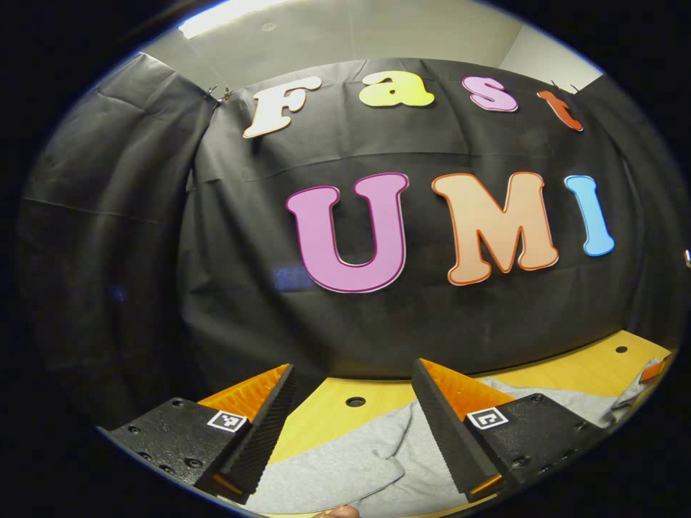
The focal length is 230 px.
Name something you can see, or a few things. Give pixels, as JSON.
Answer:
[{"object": "sweatshirt", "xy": [355, 460]}]

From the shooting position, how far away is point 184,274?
598 mm

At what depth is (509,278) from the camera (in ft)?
1.525

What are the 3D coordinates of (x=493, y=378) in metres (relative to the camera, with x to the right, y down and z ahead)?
(0.374, 0.347, 0.422)

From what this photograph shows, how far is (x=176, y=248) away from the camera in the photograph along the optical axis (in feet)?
1.942

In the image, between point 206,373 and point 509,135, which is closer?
point 509,135

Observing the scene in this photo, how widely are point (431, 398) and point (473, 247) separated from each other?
1.619 feet

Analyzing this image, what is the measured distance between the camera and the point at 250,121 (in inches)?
25.84

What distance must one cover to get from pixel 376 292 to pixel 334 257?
0.475 ft

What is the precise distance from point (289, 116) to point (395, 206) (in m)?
0.515

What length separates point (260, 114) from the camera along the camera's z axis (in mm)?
649

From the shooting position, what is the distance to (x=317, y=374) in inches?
23.96

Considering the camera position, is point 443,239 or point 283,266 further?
point 283,266

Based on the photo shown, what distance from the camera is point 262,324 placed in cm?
62.2

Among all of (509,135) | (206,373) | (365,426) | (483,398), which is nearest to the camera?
(483,398)

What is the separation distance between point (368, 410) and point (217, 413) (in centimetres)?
49.6

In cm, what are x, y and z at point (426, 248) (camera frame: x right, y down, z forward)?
(19.4, -2.9, 52.8)

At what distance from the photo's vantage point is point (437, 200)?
51.9cm
